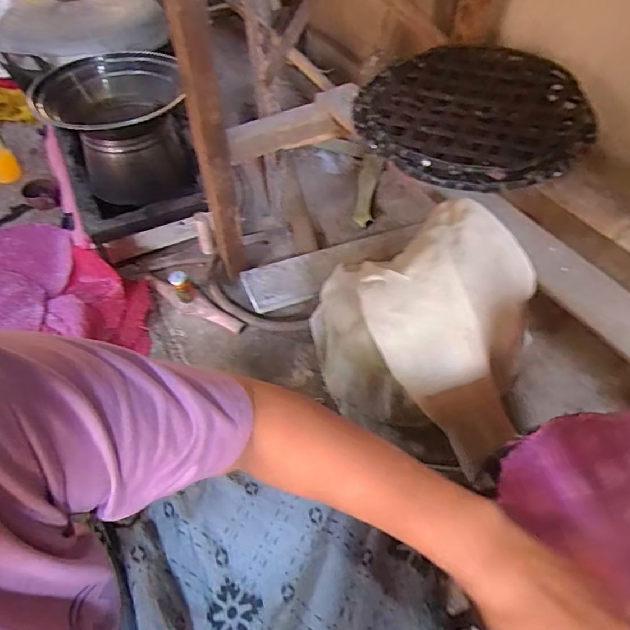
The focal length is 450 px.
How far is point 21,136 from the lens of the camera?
54.53 inches

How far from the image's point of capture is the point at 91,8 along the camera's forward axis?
112.3 cm

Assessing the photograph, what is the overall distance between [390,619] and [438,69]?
0.906 metres

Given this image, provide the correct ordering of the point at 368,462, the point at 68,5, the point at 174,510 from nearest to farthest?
the point at 368,462
the point at 174,510
the point at 68,5

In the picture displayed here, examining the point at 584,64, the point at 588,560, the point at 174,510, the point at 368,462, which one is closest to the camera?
the point at 368,462

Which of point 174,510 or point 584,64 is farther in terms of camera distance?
point 584,64

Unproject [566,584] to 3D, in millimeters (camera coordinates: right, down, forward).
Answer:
(151, 161, 271)

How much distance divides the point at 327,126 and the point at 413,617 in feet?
2.730

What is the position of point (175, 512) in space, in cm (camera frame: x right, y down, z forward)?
(-14.8, 20.9, 47.9)

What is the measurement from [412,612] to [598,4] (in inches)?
44.99

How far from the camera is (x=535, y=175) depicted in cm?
70.2

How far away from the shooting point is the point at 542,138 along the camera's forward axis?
2.472 feet

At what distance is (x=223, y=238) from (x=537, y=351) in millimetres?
740

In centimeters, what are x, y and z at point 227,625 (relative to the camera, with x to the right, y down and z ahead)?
(-8.4, 29.8, 43.4)

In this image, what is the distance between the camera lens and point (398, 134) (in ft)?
2.554

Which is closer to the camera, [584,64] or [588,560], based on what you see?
[588,560]

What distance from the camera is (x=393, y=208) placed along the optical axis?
4.244ft

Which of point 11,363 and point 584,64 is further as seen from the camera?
point 584,64

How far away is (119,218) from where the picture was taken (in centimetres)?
100.7

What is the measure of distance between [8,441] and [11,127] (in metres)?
1.621

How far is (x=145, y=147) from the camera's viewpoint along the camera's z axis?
95.8cm

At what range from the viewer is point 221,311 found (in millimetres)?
1009

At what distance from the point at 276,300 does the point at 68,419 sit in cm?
80.3
